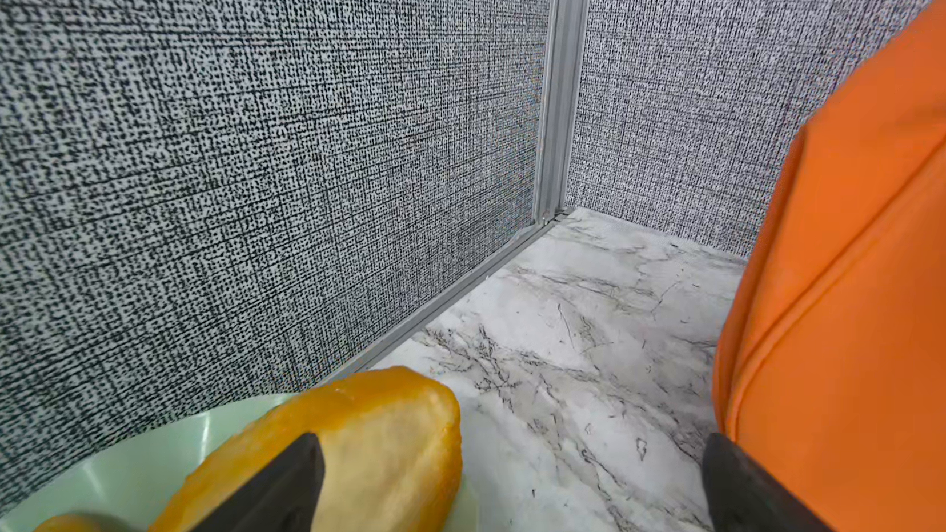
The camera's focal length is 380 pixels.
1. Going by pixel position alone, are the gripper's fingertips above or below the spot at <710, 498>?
above
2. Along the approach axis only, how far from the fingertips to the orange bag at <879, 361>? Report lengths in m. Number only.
0.039
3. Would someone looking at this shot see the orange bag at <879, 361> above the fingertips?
yes
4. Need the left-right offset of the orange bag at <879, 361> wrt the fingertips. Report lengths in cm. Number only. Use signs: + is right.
13.2
